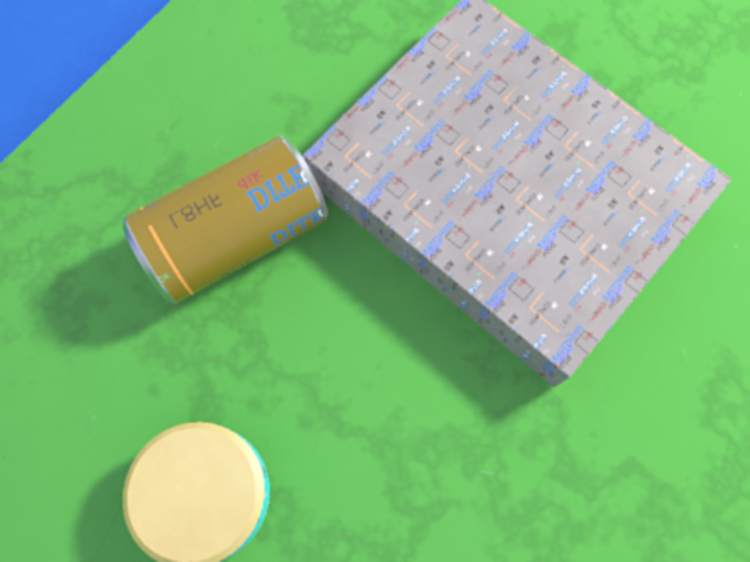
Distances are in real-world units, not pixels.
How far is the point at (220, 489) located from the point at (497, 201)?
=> 25.5 cm
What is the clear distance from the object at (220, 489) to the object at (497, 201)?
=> 16.3 cm
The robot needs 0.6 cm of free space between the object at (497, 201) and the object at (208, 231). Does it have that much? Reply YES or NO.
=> NO
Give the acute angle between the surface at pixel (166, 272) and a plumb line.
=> 45 deg
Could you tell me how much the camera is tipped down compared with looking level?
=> 73 deg
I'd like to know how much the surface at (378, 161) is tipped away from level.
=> 0 deg
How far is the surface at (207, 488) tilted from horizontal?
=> 0 deg
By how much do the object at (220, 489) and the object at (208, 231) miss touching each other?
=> 8.0 cm
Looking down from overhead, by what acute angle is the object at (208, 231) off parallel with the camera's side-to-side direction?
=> 31 deg
